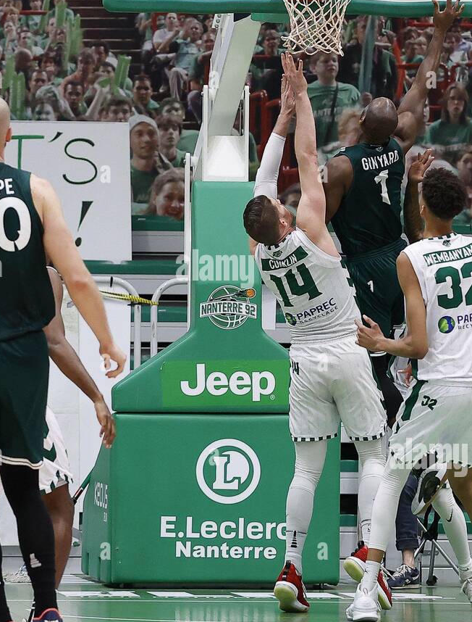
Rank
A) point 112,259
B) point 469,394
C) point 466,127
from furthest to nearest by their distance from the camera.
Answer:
1. point 466,127
2. point 112,259
3. point 469,394

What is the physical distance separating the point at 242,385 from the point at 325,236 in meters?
1.73

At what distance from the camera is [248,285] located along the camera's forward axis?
9540mm

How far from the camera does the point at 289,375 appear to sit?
30.6 ft

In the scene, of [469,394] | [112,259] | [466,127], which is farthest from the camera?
[466,127]

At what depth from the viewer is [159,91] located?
17741mm

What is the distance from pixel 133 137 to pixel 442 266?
35.0ft

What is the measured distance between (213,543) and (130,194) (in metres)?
7.59

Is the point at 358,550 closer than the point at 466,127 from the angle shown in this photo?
Yes

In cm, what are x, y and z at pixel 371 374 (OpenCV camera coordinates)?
(74, 35, 818)

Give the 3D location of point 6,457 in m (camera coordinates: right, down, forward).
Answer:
(-0.87, 0.55, 5.67)

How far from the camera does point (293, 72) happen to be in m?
7.99

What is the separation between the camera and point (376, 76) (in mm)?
17729

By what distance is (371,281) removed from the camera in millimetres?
8730

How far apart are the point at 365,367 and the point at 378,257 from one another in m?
0.86

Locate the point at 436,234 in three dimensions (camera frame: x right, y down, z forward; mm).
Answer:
(1009, -384, 7548)

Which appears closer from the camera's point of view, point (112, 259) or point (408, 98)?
point (408, 98)

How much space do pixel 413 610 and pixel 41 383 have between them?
3297mm

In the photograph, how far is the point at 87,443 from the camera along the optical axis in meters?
12.2

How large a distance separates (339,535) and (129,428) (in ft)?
5.64

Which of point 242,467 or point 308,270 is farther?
point 242,467

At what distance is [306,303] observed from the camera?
320 inches

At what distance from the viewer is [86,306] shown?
5.59 metres
